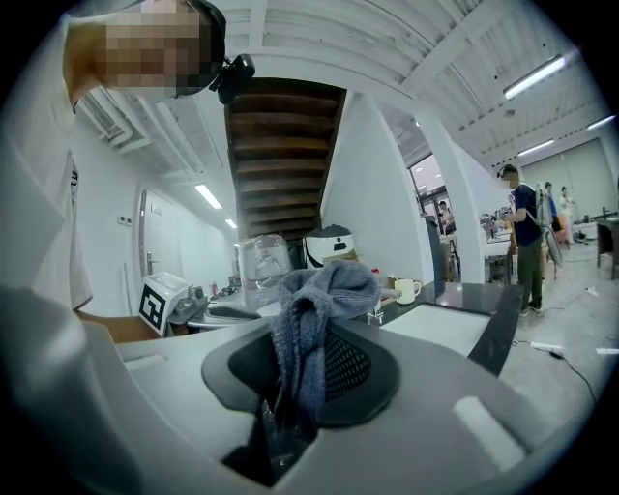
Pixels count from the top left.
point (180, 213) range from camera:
221.2 centimeters
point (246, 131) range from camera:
128.0 centimeters
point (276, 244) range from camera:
145.8 centimeters
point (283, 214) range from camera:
233.3 centimeters
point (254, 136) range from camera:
138.5 centimeters
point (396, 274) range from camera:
115.9 centimeters
